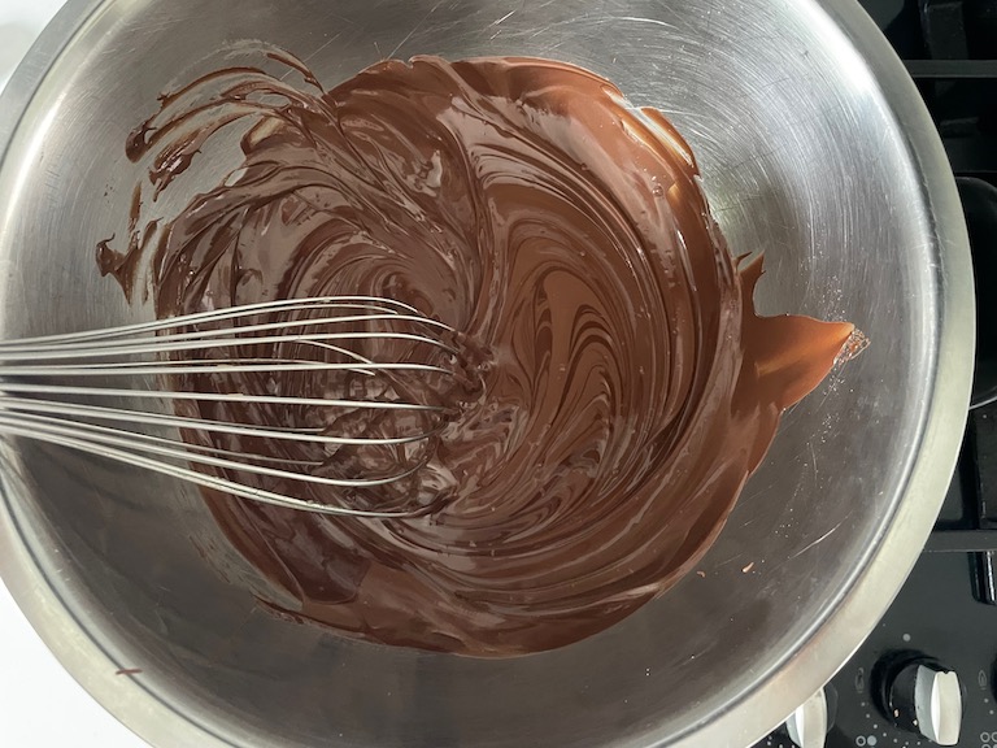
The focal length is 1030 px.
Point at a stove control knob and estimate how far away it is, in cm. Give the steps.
Position in the image: (926, 700)
Edges: (902, 665), (956, 744)
Size in the image = √((956 − 902)² + (744 − 665)²) = 96 px
Physical size ≈ 3.9 cm
Depth = focal length × physical size ÷ size in the image = 1030 × 3.9 ÷ 96 = 41.8 cm
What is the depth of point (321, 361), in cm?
51.8
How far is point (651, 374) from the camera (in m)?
0.505
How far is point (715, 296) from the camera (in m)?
0.495
